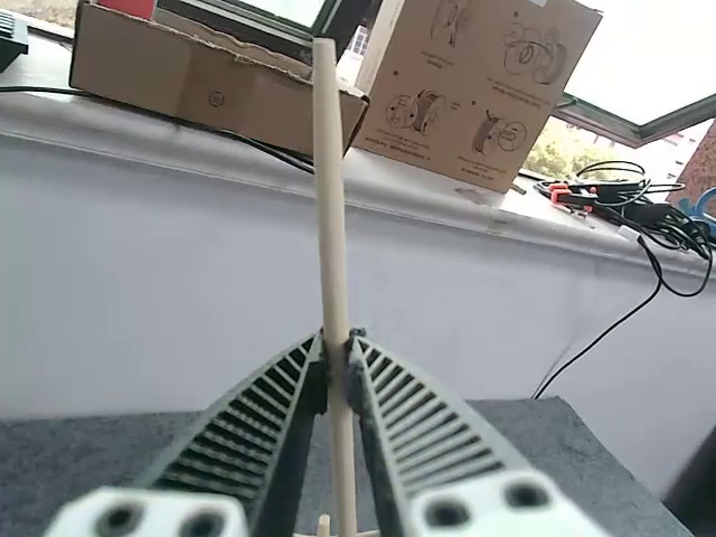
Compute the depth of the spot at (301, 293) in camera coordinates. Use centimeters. 47.3
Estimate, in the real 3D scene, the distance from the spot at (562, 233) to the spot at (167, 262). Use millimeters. 389
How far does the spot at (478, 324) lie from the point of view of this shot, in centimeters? 59.3
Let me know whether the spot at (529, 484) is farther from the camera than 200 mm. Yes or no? No.
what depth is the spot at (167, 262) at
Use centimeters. 40.6
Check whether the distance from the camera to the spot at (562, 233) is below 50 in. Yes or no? Yes.
